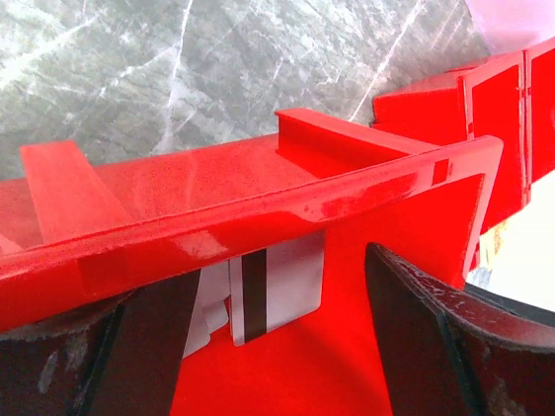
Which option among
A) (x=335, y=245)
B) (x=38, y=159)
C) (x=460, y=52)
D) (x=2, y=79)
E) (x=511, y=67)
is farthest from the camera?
(x=460, y=52)

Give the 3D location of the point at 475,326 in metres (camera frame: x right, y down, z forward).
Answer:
(0.038, 0.023, 0.073)

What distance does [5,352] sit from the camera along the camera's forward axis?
0.152 ft

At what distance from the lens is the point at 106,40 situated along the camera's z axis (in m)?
0.171

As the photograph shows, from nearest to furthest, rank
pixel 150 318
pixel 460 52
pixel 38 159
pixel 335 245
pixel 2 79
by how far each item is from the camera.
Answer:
pixel 150 318, pixel 38 159, pixel 2 79, pixel 335 245, pixel 460 52

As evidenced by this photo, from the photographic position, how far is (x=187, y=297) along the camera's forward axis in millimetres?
123

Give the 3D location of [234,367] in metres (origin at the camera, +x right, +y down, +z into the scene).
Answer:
(-0.019, 0.071, 0.173)

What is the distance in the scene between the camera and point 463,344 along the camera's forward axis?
2.39 inches

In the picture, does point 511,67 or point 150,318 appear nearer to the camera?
point 150,318

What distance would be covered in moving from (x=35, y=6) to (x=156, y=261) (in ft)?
0.460

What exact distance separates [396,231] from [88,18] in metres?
0.158

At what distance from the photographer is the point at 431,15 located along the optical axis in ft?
1.168

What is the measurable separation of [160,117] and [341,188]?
13.0cm

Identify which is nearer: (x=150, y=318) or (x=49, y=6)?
(x=150, y=318)

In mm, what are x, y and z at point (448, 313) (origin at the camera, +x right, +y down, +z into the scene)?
(36, 22, 81)

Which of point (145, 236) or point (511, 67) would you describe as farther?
point (511, 67)

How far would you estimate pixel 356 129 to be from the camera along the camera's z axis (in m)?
0.142

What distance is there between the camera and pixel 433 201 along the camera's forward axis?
0.139 m

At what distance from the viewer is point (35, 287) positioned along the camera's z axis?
6.1 cm

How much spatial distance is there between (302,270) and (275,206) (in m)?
0.109

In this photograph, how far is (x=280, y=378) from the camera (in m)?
0.170

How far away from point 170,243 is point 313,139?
9.2 centimetres

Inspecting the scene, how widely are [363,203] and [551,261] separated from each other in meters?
0.572
